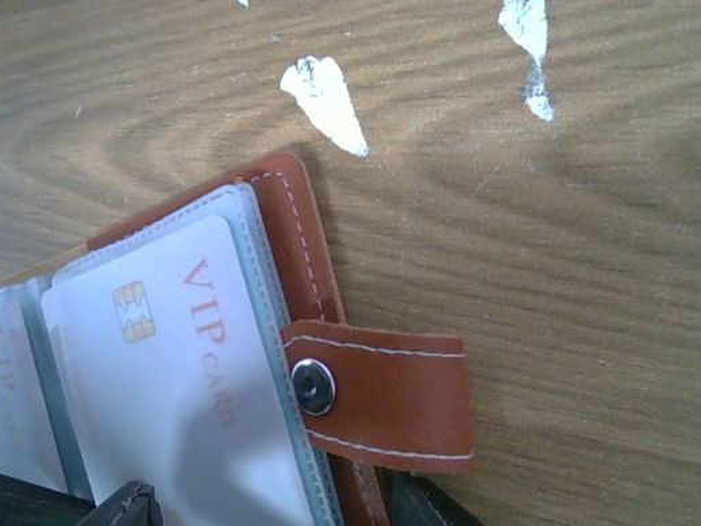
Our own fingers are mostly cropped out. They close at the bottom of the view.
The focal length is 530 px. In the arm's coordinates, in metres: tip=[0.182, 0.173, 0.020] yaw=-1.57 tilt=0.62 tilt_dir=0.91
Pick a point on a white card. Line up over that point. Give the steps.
White card: at (174, 406)
Spot straight below the gripper: (277, 508)
Gap right in the picture: about -0.022 m
Gap up in the picture: about 0.017 m
Picture right, in the arm's axes = (cos(yaw), sin(yaw)) = (cos(-1.57), sin(-1.57)) = (0.001, -1.000)
Picture up, in the arm's axes = (-sin(yaw), cos(yaw)) = (1.000, 0.001)
Move = gap right * picture right + gap up * picture up = -0.022 * (0.001, -1.000) + 0.017 * (1.000, 0.001) = (0.017, 0.022) m
Target = tip + move = (0.182, 0.173) + (0.017, 0.022) = (0.199, 0.195) m
Length of the move = sqrt(0.017^2 + 0.022^2) = 0.028 m
Already lined up (within 0.02 m)? 0.028 >= 0.02, so no
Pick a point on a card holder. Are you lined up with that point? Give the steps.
Card holder: at (397, 415)
Spot straight below the gripper: (277, 508)
Gap right in the picture: about 0.022 m
Gap up in the picture: about 0.020 m
Picture right, in the arm's axes = (cos(yaw), sin(yaw)) = (cos(-1.57), sin(-1.57)) = (0.001, -1.000)
Picture up, in the arm's axes = (-sin(yaw), cos(yaw)) = (1.000, 0.001)
Move = gap right * picture right + gap up * picture up = 0.022 * (0.001, -1.000) + 0.020 * (1.000, 0.001) = (0.020, -0.022) m
Target = tip + move = (0.182, 0.173) + (0.020, -0.022) = (0.202, 0.151) m
Length of the move = sqrt(0.020^2 + (-0.022)^2) = 0.030 m
Lined up (within 0.02 m)? 0.030 >= 0.02, so no
